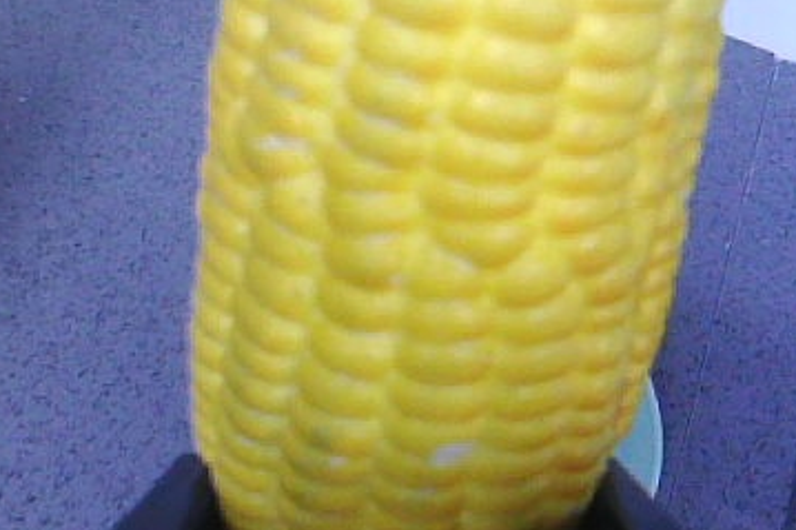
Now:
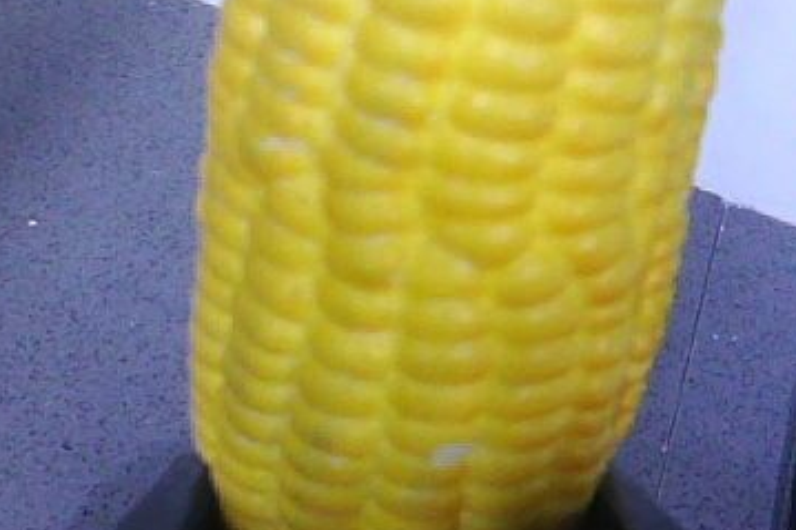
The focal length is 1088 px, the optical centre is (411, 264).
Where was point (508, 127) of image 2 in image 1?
moved
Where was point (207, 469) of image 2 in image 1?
on the gripper
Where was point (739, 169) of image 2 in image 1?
[791, 25]
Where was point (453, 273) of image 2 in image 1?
moved
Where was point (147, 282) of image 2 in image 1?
hidden
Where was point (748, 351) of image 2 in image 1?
out of view
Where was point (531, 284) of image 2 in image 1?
moved
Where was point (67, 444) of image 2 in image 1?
hidden
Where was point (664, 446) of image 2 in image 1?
[727, 245]
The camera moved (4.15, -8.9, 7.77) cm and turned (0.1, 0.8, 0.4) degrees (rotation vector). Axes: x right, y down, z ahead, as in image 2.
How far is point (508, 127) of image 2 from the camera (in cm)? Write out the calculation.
In image 1: it moved, so can't triangulate
Estimated depth ≈ 8.0 cm
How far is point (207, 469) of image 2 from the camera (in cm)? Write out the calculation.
In image 1: it moves with the camera, so can't triangulate
Estimated depth ≈ 10.9 cm
